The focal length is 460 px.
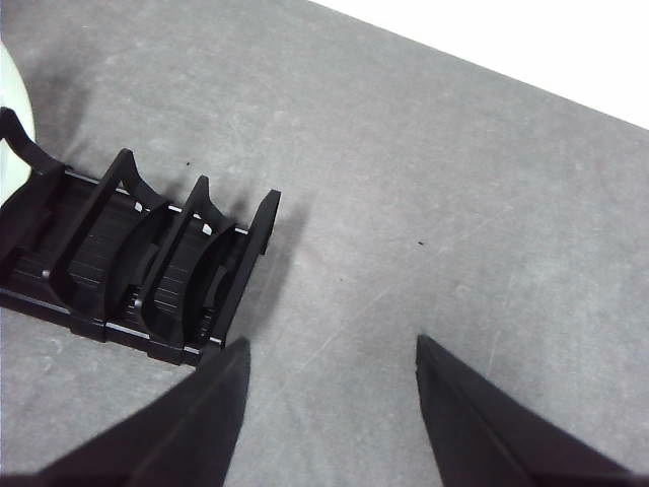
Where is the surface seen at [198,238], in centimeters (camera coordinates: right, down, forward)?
(-10.5, -0.2, 35.8)

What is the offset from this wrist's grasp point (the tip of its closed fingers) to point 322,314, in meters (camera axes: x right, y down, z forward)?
(-0.009, 0.029, 0.246)

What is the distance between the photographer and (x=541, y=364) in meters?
0.393

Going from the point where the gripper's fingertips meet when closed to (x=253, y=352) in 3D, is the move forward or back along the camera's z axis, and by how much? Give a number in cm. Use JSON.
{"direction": "forward", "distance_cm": 21.9}

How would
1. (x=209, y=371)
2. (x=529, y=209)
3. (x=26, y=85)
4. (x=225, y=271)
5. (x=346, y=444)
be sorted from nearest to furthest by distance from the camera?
(x=209, y=371)
(x=346, y=444)
(x=225, y=271)
(x=26, y=85)
(x=529, y=209)

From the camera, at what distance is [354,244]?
1.340ft

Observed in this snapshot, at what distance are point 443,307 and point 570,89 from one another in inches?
14.76

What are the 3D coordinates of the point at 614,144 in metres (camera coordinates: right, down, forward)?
(0.346, -0.120, 0.566)

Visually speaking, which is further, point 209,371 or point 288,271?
point 288,271

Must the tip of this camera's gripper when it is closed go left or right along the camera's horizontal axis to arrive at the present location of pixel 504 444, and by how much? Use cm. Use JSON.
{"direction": "right", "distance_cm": 2.6}

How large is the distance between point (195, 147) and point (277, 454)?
0.877 feet

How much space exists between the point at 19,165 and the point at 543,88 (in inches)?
22.63

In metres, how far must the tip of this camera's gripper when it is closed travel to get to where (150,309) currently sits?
0.194

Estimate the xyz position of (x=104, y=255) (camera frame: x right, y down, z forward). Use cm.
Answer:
(-17.0, 1.0, 34.3)

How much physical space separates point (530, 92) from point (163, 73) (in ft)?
1.421

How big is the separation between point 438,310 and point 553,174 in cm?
23.7

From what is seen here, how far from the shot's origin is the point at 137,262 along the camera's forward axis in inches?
13.26

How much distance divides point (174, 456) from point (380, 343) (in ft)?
0.994

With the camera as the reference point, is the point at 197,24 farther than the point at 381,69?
No

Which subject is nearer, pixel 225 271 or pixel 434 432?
pixel 434 432

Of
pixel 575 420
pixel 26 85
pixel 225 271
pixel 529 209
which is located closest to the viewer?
pixel 225 271

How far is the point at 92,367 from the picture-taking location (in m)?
0.312

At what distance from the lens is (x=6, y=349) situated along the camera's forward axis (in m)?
0.304

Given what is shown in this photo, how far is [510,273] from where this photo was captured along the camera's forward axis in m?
0.432

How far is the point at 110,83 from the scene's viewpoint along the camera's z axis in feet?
1.402

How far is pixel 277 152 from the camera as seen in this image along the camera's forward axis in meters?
0.437

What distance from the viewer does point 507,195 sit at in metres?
0.481
